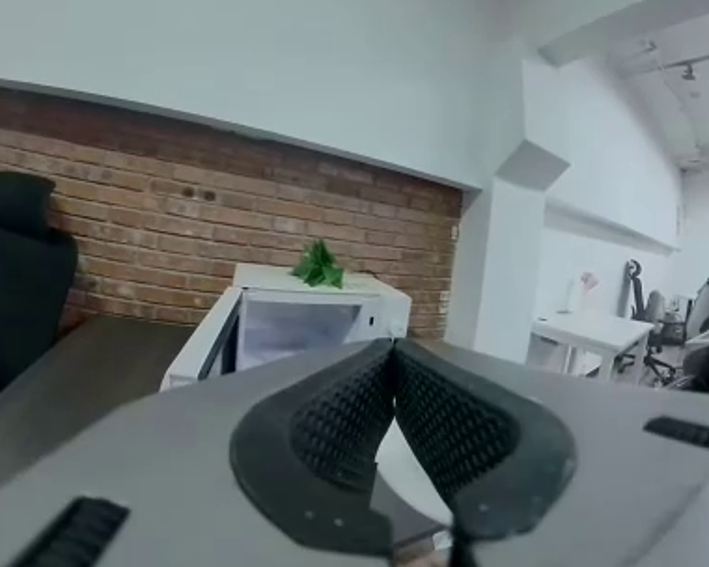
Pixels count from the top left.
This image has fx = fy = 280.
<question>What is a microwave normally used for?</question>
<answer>It is normally used for heating food and drinks.</answer>
<question>What distance separates the microwave at (291,327) from the camera, in m?</question>
<answer>Around 0.924 meters</answer>
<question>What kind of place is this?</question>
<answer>An indoor office-like room</answer>
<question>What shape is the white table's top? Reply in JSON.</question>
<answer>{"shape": "rectangular"}</answer>
<question>How far is the small green plant at (319,265) away from the microwave at (291,327), in m?</question>
<answer>Around 0.303 meters</answer>
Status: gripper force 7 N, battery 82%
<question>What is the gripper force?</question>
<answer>The gripper force is 7 N.</answer>
<question>Distance of the surface at (620,189) from camera < 4 meters?</question>
<answer>Yes</answer>
